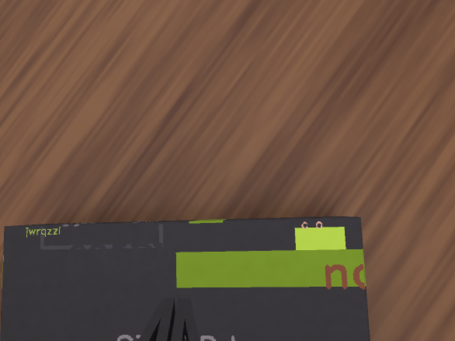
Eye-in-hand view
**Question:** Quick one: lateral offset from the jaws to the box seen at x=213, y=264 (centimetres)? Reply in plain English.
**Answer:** 1.0 cm to the right, approximately.

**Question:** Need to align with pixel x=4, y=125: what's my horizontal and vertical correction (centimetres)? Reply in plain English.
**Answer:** Approximately 11.3 cm to the left and 2.1 cm up.

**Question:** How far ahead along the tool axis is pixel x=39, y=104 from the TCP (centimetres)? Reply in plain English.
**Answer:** 12.6 cm along the approach axis.

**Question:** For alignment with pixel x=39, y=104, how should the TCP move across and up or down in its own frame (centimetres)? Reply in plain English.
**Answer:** I'd say 9.2 cm to the left and 3.3 cm up.

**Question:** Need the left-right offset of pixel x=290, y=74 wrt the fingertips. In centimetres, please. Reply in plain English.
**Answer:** 5.1 cm to the right to line up with pixel x=290, y=74.

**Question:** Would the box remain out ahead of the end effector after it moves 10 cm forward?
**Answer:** no

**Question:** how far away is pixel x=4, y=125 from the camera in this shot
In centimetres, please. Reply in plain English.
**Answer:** About 19.6 cm.

